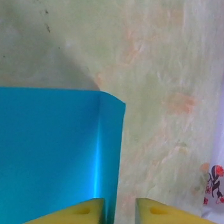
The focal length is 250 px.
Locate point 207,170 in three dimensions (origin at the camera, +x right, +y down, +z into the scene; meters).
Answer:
(0.246, 0.151, 0.637)

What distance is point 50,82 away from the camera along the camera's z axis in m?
0.13

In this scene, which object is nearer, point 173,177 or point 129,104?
point 129,104

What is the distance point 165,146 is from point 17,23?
0.779 ft

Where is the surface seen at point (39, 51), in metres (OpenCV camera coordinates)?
(-0.034, -0.029, 0.120)

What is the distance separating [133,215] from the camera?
0.25 m

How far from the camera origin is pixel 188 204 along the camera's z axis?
0.48 metres

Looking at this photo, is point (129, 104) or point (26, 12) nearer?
point (26, 12)

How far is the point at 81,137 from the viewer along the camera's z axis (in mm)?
153

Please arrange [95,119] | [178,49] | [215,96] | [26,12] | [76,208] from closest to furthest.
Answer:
1. [76,208]
2. [26,12]
3. [95,119]
4. [178,49]
5. [215,96]

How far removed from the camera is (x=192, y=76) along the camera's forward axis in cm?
36.9

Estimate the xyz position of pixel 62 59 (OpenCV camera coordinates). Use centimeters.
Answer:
(-2.6, -2.7, 13.4)

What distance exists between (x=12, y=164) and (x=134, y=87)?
12.5cm

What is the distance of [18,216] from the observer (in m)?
0.12

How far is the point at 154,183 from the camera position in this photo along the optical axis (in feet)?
0.94

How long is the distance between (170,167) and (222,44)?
0.37 m

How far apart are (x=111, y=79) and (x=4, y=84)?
0.09 meters

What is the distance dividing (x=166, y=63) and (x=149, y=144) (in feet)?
0.29

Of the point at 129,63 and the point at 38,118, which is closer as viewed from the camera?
the point at 38,118

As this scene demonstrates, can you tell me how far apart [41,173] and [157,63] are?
6.44 inches

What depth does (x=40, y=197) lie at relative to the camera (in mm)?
130

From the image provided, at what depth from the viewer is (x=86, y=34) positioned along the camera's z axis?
5.84 inches

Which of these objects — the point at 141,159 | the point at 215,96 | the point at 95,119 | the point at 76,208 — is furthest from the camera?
the point at 215,96
